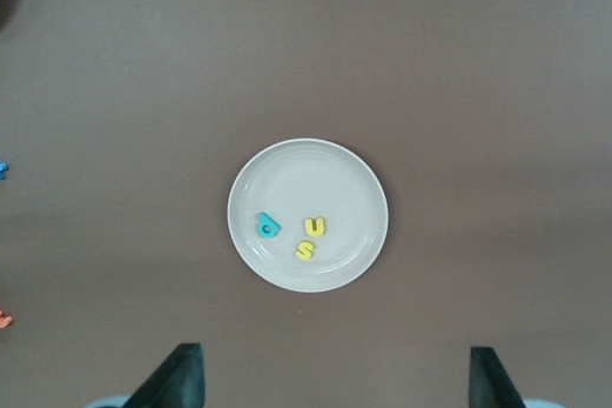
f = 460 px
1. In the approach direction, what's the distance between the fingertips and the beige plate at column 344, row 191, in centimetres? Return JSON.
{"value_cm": 41.5}
